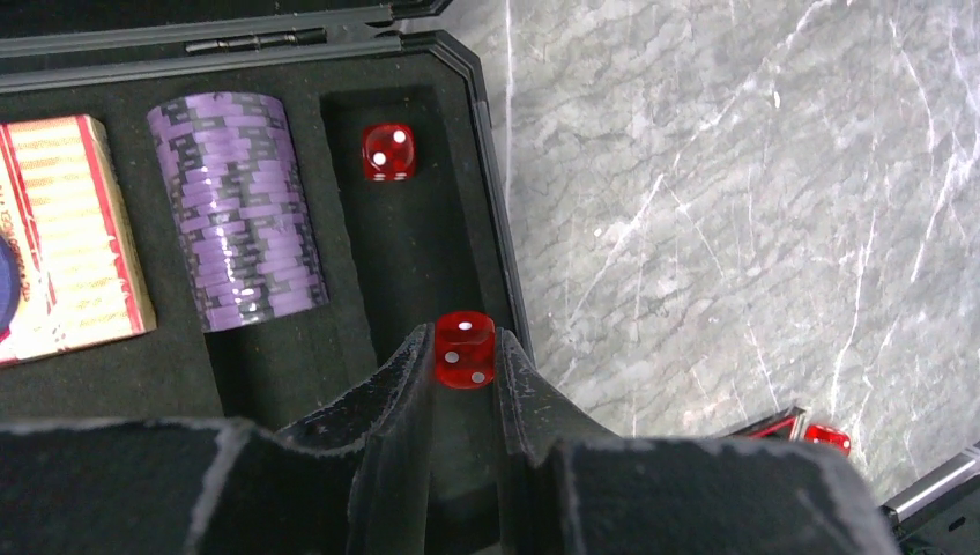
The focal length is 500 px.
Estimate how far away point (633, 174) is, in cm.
25.6
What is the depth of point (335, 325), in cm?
18.4
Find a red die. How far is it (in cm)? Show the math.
Pixel: (386, 141)
Edge pixels: (388, 124), (388, 179)
Size in pixels = 179 - 124 = 55 px
Real size ≈ 1.9 cm
Distance from the camera = focal length × real size / size in pixels = 500 × 1.9 / 55 = 17.3 cm
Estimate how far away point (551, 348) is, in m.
0.256
